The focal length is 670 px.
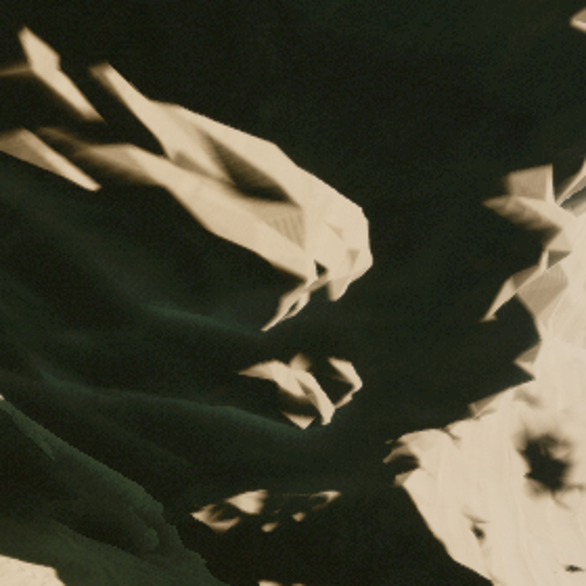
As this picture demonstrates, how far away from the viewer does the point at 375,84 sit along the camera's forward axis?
15.7 meters

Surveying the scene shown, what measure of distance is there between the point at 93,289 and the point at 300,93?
6072 millimetres

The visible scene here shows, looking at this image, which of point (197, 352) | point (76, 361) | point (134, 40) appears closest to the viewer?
point (134, 40)

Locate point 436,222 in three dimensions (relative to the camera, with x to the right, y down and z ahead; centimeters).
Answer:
(354, -157, 1651)

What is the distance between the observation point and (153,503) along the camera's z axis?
27146mm

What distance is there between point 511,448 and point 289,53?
1361cm

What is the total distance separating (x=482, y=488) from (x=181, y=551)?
12216 millimetres

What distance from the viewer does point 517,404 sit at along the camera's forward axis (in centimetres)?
2218

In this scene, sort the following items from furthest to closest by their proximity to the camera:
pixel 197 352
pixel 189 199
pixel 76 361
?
pixel 76 361
pixel 197 352
pixel 189 199

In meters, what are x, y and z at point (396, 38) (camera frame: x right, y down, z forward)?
(2.41, -5.42, 15.98)

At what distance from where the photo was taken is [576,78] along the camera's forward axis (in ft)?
50.1

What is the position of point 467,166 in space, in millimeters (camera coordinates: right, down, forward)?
(4164, -2823, 16106)

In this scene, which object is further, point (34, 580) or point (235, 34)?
point (34, 580)

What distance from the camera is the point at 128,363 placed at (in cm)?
1670

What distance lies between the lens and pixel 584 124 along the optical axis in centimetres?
1583

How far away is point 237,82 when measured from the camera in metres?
14.4

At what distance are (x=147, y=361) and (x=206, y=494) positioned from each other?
4361 millimetres

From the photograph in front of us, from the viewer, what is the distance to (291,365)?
16.2 m

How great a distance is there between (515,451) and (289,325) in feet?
33.1

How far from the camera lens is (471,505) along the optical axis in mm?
16805

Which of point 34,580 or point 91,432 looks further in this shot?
point 91,432

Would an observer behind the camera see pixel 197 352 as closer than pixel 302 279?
No

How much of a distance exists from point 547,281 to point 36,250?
12.5 metres
